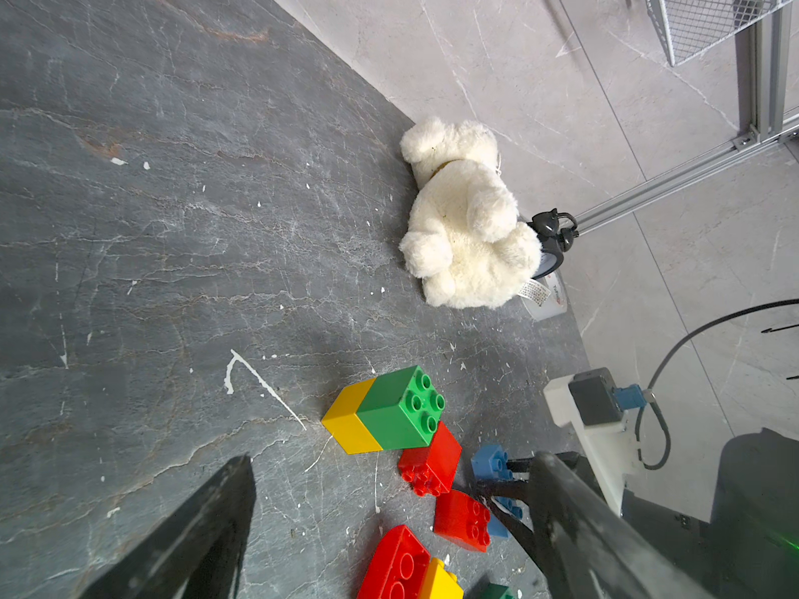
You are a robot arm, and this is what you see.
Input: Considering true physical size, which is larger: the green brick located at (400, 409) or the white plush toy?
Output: The white plush toy
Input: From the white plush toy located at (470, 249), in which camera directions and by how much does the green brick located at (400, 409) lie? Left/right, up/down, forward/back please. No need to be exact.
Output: Left: 8 cm, down: 10 cm, back: 17 cm
